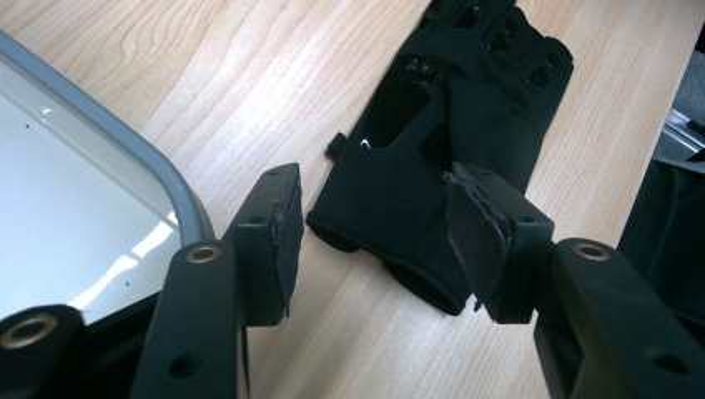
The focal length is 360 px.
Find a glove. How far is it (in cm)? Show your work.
Position in the image: (463, 103)
Endpoints: (371, 101), (528, 182)
Span in pixels = sqrt((528 - 371)^2 + (182 - 101)^2) = 177 px
Physical span: about 9.2 cm
Distance = focal length * physical span / span in pixels = 360 * 9.2 / 177 = 18.7 cm
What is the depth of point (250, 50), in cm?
20.6
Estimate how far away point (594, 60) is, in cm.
23.7
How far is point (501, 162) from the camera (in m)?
0.18
